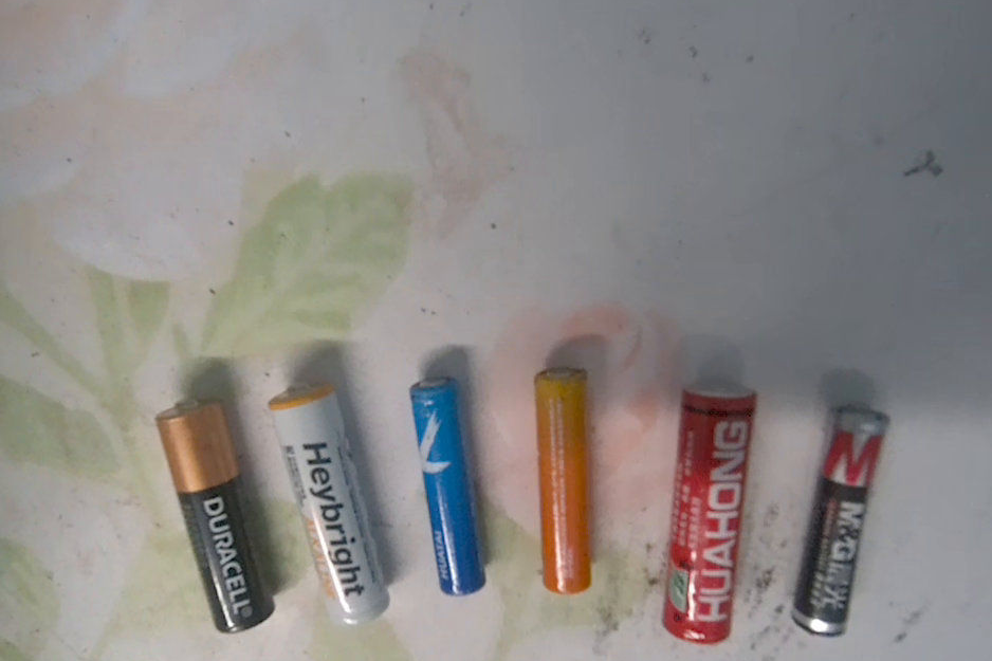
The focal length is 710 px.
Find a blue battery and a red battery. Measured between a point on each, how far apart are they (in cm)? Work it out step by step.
Blue battery: at (434, 398), depth ≈ 14.2 cm
Red battery: at (715, 433), depth ≈ 13.2 cm
Difference across the image ≈ 5.2 cm
Depth difference = 14.2 - 13.2 = 1.0 cm
Straight-line distance = √(difference across the image² + depth difference²) = √(5.2² + 1.0²) = 5.3 cm
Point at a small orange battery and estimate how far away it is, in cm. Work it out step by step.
Location: (561, 385)
Opposite edges: (560, 368), (566, 593)
Size in pixels = √((566 - 560)² + (593 - 368)²) = 225 px
Real size ≈ 4.4 cm
Distance = focal length · real size / size in pixels = 710 · 4.4 / 225 = 13.9 cm
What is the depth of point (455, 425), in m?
0.145
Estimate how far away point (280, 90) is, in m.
0.140
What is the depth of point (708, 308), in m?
0.138
